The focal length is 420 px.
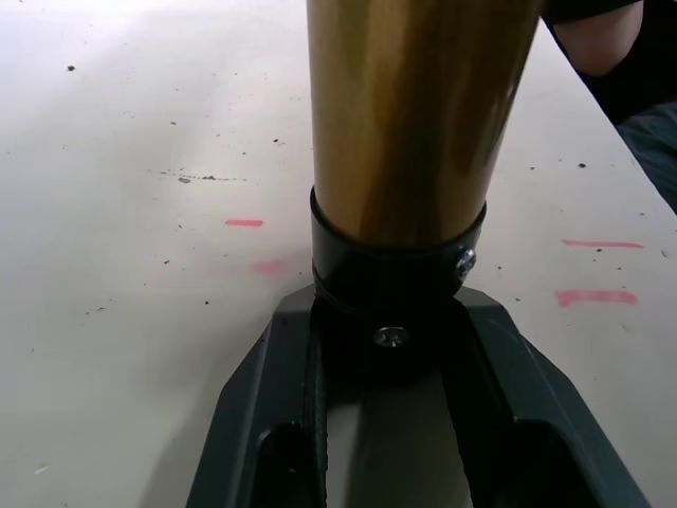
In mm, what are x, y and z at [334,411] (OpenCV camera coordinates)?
(-1, 33, 86)

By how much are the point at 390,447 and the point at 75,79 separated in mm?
209

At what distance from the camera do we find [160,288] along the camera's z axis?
10.7 cm

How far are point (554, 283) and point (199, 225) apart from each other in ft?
0.33

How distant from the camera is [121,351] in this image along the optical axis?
0.309ft

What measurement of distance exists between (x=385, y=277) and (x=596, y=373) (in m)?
0.06

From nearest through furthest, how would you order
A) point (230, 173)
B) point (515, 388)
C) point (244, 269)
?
point (515, 388) → point (244, 269) → point (230, 173)

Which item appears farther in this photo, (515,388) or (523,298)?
(523,298)

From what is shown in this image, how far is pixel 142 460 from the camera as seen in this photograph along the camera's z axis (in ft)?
0.26

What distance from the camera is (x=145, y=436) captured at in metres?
0.08

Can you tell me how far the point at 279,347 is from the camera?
67mm

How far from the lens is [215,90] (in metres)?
0.18

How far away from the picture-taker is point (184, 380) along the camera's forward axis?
0.294ft

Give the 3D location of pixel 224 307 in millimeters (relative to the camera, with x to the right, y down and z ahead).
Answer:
(-28, 13, 103)

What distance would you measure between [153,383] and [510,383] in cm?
7.2

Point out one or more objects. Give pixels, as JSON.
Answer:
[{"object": "brass hand pump", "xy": [414, 118]}]

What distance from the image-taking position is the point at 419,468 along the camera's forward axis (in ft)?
0.26

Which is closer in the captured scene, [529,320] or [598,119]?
[529,320]
